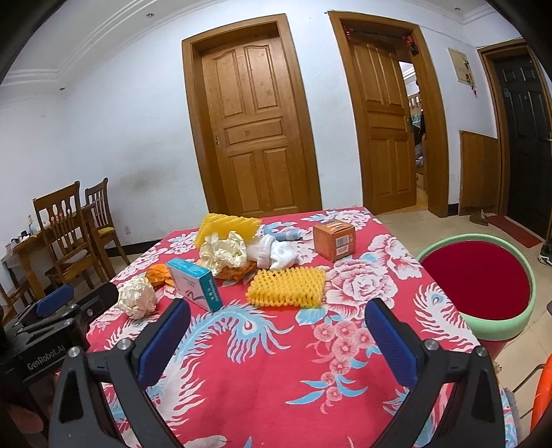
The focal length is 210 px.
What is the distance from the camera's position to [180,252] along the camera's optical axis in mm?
417

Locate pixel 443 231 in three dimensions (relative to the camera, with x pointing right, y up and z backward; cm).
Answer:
(140.2, 6.9, -136.6)

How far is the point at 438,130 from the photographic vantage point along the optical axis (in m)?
1.315

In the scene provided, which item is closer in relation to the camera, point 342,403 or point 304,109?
point 342,403

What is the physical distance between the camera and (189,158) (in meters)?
1.612

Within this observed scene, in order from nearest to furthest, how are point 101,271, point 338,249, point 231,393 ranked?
point 231,393
point 338,249
point 101,271

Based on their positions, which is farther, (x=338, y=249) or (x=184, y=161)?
(x=184, y=161)

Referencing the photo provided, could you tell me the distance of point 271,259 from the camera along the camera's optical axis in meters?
0.281

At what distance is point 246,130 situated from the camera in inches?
66.43

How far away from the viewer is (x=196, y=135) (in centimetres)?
152.9

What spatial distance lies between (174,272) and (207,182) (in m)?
1.606

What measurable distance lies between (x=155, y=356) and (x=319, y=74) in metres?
1.830

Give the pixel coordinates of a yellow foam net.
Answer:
(288, 287)

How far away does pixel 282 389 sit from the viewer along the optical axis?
0.128m

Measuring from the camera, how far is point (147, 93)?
134.9cm

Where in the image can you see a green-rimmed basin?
[479, 275]

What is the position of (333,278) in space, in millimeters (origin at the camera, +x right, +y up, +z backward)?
(71, -48, -253)

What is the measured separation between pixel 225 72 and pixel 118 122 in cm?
119.3

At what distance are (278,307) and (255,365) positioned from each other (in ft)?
0.254
